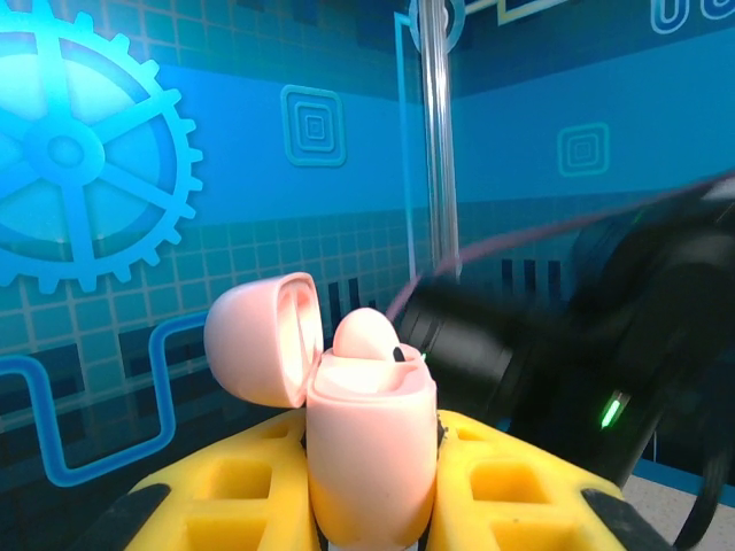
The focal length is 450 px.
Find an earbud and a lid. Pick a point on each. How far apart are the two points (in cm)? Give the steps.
Earbud: at (365, 335), depth ≈ 7.9 cm
Lid: at (264, 339), depth ≈ 6.8 cm
Offset in the image plane ≈ 1.5 cm
Depth offset = 7.9 − 6.8 = 1.1 cm
Straight-line distance = √(offset in the image plane² + depth offset²) = √(1.5² + 1.1²) = 1.9 cm
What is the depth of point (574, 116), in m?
0.685
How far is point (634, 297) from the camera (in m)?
0.172
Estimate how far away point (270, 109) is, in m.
0.619
